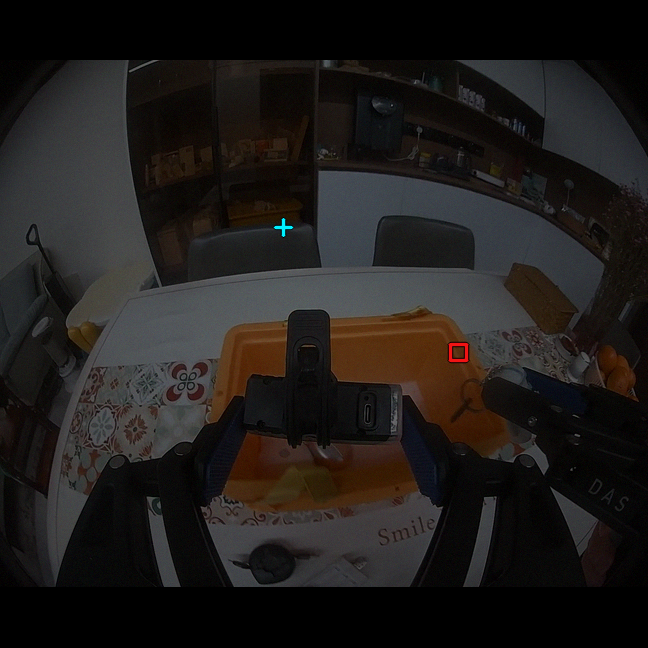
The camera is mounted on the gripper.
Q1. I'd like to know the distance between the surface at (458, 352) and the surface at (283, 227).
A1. 55.4cm.

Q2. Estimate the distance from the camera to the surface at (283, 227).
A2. 63.8cm.

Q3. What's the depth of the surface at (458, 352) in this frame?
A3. 28.0cm.

